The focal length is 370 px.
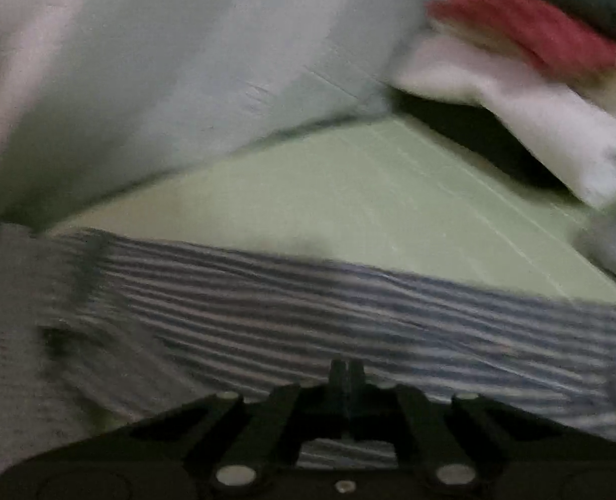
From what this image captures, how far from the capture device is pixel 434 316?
184 millimetres

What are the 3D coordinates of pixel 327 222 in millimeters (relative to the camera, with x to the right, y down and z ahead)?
(15, -22, 295)

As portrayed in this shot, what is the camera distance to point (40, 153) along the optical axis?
36.7cm

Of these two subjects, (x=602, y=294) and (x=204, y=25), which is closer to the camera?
(x=602, y=294)

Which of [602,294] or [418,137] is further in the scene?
[418,137]

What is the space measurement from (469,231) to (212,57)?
1.090ft

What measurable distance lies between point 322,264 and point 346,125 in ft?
0.937

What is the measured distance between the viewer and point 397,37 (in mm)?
411

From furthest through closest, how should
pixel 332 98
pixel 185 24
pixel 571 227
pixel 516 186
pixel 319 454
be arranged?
pixel 332 98 → pixel 185 24 → pixel 516 186 → pixel 571 227 → pixel 319 454

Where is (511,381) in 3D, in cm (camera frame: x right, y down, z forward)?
(9.4, 6.1, 15.0)

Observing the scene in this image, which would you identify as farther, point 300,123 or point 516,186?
point 300,123

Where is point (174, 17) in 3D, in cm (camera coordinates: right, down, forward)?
(-15.4, -25.6, 33.8)

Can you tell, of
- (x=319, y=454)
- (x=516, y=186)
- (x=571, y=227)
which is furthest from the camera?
(x=516, y=186)

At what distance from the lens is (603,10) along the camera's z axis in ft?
0.485

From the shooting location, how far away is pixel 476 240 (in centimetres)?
24.6

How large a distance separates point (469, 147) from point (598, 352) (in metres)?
0.268

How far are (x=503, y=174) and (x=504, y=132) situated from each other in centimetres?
4.7

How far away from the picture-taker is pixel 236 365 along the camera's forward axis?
0.617ft

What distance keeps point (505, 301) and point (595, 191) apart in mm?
137

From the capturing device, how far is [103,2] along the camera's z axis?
0.955 feet

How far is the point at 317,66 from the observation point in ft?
1.331

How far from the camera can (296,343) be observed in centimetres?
19.3

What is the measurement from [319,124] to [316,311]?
0.318m
